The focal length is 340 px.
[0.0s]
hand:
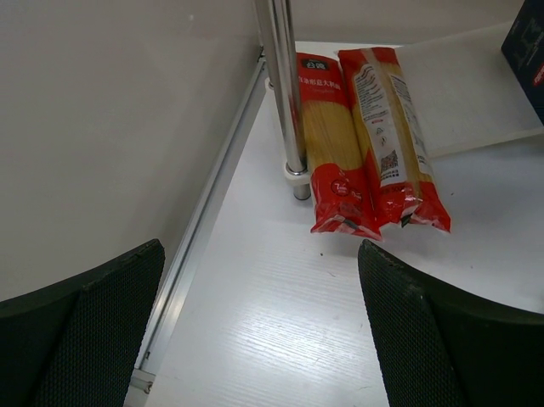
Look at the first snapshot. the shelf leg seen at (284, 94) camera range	309 millimetres
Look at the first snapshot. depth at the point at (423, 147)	370 millimetres
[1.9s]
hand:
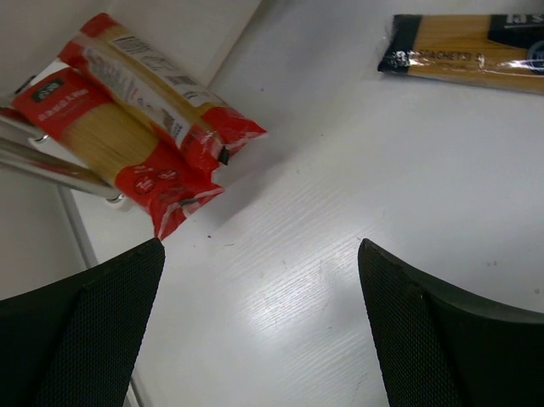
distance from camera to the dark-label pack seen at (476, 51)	320 millimetres
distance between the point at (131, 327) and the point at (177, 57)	342 millimetres
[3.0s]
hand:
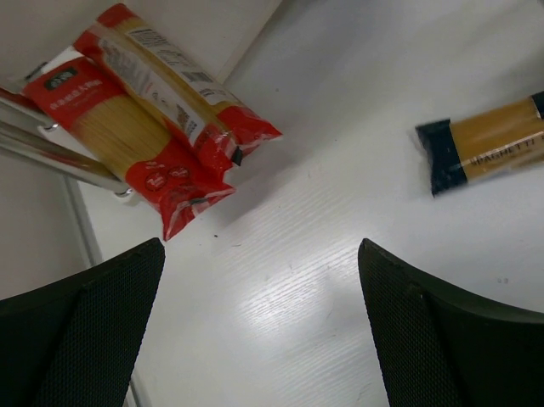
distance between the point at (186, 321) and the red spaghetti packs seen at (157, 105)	243 millimetres
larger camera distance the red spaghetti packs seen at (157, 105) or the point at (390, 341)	the red spaghetti packs seen at (157, 105)
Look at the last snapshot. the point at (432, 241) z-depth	326 millimetres
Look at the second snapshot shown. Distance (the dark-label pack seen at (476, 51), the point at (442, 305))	339 millimetres
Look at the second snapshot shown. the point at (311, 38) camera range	412 millimetres
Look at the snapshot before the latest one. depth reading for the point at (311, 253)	361 millimetres
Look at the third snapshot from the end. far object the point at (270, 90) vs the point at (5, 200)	the point at (270, 90)
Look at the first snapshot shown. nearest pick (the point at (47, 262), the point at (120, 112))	the point at (47, 262)
